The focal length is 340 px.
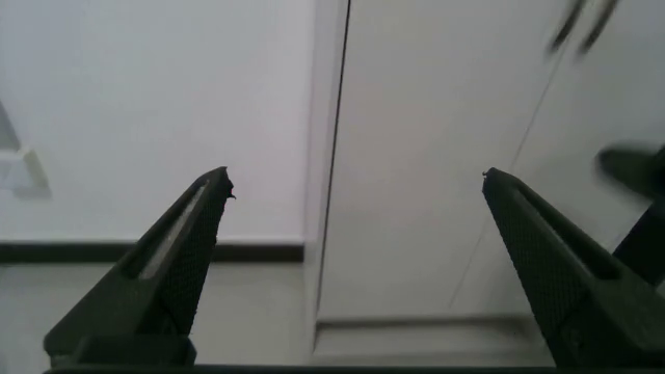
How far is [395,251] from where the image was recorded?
1.855 feet

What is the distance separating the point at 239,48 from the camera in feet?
2.093

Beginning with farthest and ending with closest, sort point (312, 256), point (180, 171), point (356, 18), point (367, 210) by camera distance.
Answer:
point (180, 171), point (312, 256), point (367, 210), point (356, 18)

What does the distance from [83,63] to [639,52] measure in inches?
34.63

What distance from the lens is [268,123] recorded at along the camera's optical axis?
0.715m

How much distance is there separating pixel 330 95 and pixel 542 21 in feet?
0.862

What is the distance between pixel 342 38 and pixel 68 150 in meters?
0.654

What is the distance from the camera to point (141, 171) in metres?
0.739

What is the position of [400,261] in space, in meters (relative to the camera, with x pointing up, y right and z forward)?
(-0.118, 0.118, 0.580)

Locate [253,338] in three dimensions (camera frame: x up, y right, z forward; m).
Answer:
(-0.327, -0.176, 0.756)

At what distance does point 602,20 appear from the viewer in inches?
15.54

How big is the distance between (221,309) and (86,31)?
2.052ft

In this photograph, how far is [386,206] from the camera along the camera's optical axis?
20.03 inches

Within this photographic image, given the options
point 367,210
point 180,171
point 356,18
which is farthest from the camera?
point 180,171

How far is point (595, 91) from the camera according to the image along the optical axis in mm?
448

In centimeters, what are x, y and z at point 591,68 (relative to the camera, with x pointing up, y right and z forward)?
(16.0, 33.5, 43.0)

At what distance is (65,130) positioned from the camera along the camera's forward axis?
0.676m

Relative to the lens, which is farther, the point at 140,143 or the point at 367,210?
the point at 140,143

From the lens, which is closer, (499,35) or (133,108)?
(499,35)

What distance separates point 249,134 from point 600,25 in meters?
0.596

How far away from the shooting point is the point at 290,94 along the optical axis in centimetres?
68.9

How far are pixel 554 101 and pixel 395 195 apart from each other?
0.246 m

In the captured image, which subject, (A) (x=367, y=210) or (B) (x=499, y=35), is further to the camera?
(A) (x=367, y=210)
